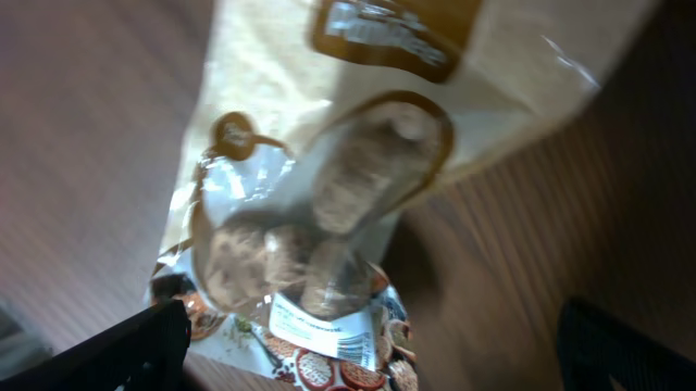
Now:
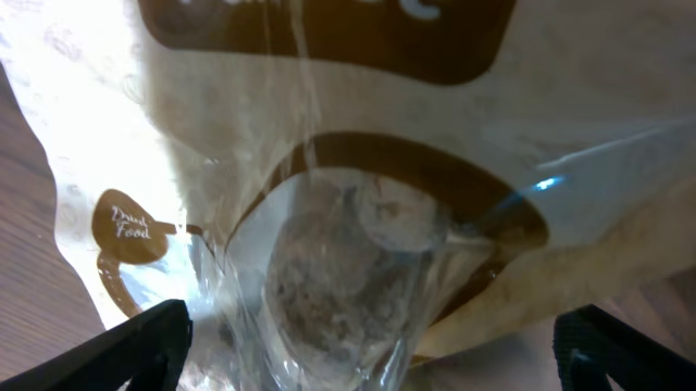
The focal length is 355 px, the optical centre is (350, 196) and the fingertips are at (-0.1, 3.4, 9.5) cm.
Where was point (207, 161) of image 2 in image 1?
[308, 104]
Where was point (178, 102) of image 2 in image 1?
[307, 75]
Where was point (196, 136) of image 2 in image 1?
[308, 91]
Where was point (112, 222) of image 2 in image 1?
[222, 132]
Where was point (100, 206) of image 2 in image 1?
[221, 120]
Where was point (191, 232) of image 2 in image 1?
[275, 145]
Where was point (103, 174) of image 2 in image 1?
[236, 102]
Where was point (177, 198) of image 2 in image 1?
[277, 123]
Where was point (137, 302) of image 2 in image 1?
[206, 189]
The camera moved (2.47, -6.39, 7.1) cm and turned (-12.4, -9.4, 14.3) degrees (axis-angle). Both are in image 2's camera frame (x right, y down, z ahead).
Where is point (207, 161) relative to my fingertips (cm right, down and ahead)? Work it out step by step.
Same point in image 1: (308, 104)
Lens distortion: small
Corrected for the turn = (308, 104) rotated by (12.4, 9.4, -14.3) degrees = (332, 25)
Disparity in y = 25 - 161 = -136 px
Pixels from centre = 25 - 196 = -171 px
Depth = (focal length × move down - pixels from centre × move ahead) / disparity = (355 × (-6.39) - (-171) × 7.1) / (-136) = (-2268.45 - (-1214.1)) / (-136) = -1054.35 / (-136) = 7.8 cm
Right of the camera = (x - centre x) × depth / focal length = (207 - 350) × 7.8 / 355 = -3.1 cm
Down from the camera = (y - centre y) × depth / focal length = (161 - 196) × 7.8 / 355 = -0.8 cm
Offset = (right, down, depth) - fingertips = (-3.1, -0.8, 7.8) - (-0.1, 3.4, 9.5) = (-3.0, -4.2, -1.7) cm
Between the fingers? no
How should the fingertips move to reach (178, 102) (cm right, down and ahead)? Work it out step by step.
Same point in image 1: (307, 75)
Lens distortion: small
Corrected for the turn = (307, 75) rotated by (12.4, 9.4, -14.3) degrees = (323, -7)
Disparity in x = 323 - 178 = 145 px
Pixels from centre = 323 - 350 = -27 px
Depth = (focal length × move right - pixels from centre × move ahead) / disparity = (355 × 2.47 - (-27) × 7.1) / 145 = (876.85 - (-191.7)) / 145 = 1068.55 / 145 = 7.4 cm
Right of the camera = (x - centre x) × depth / focal length = (178 - 350) × 7.4 / 355 = -3.6 cm
Down from the camera = (y - centre y) × depth / focal length = (102 - 196) × 7.4 / 355 = -2.0 cm
Offset = (right, down, depth) - fingertips = (-3.6, -2.0, 7.4) - (-0.1, 3.4, 9.5) = (-3.5, -5.4, -2.1) cm
Between the fingers? no
